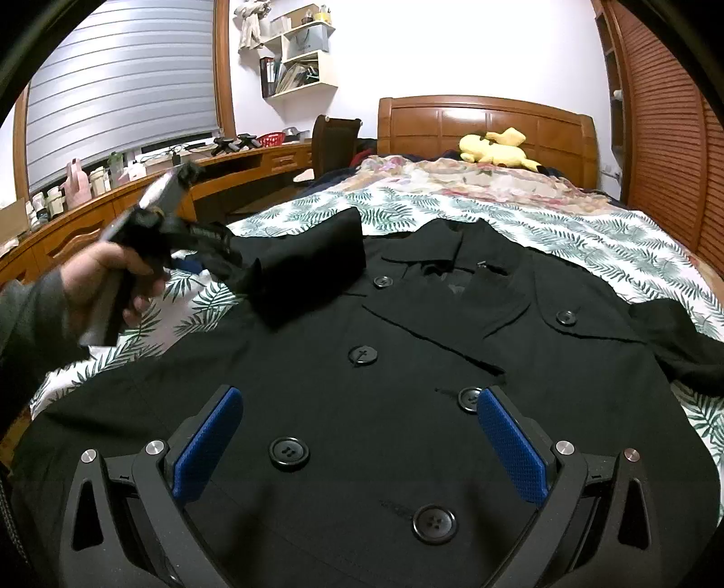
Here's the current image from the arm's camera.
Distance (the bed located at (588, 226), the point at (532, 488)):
2.6 ft.
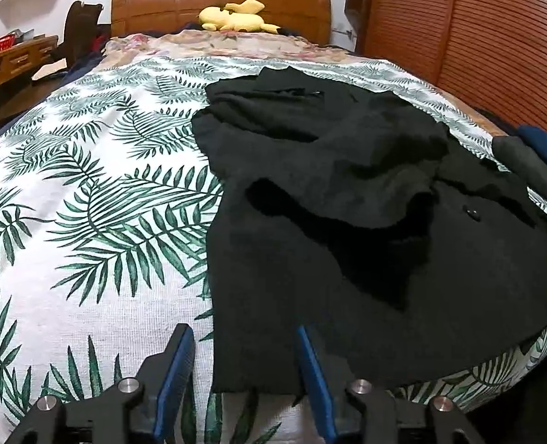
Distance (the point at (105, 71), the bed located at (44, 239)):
2.8 ft.
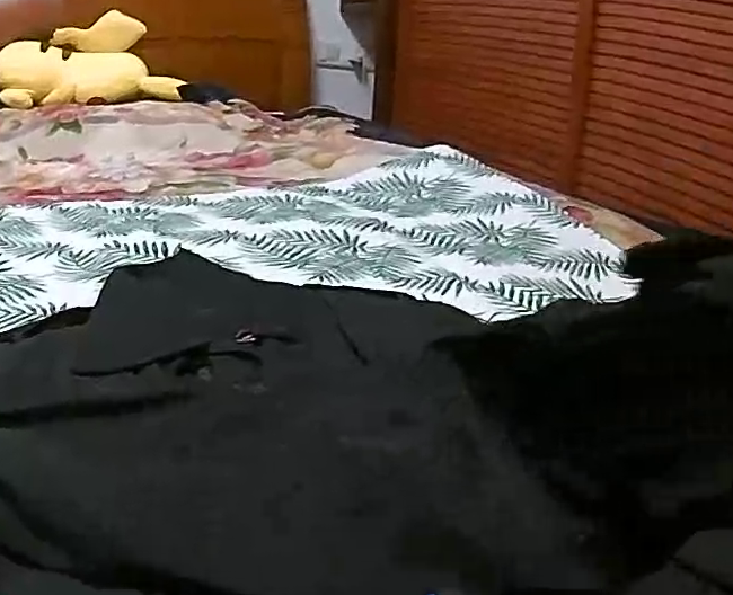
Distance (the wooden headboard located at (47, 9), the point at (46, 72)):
0.9 ft.
